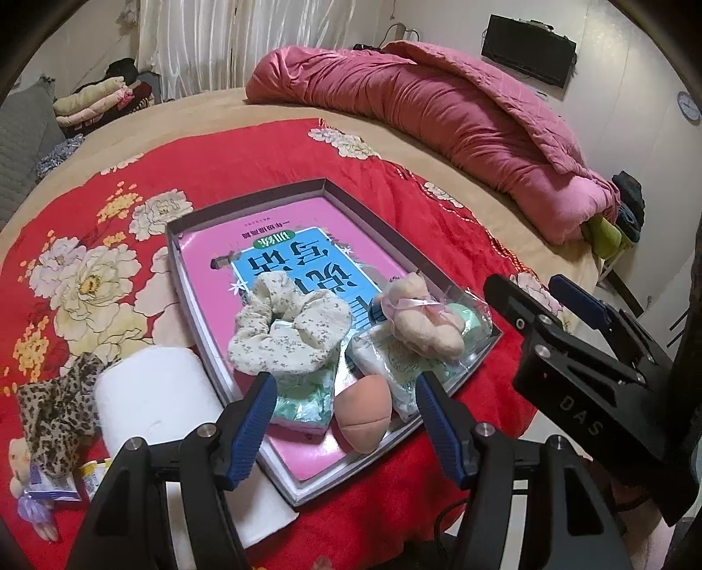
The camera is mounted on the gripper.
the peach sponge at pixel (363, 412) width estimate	3.8cm
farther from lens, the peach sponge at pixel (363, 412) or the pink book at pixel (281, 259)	The pink book
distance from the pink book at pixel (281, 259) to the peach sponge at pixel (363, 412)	18.3cm
